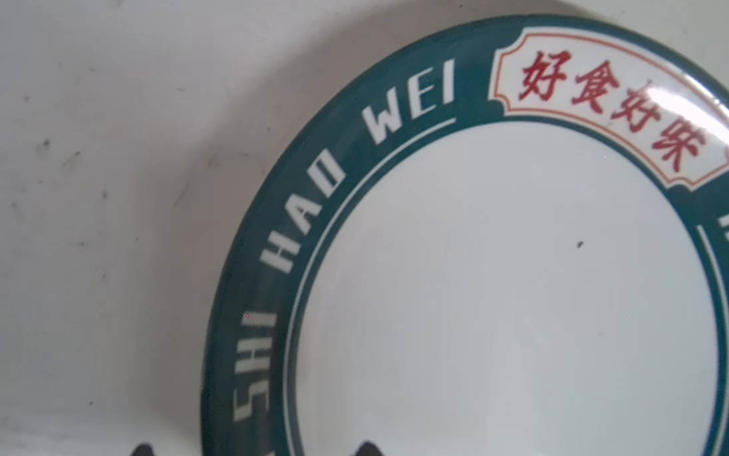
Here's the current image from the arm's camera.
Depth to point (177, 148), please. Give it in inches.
Around 4.3 in.
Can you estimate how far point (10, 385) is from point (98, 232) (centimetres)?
Around 4.2 cm.
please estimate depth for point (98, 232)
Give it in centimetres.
Around 10.3 cm.
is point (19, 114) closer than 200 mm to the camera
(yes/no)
Yes.
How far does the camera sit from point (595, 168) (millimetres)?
Around 154 mm.
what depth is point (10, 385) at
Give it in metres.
Around 0.096 m.
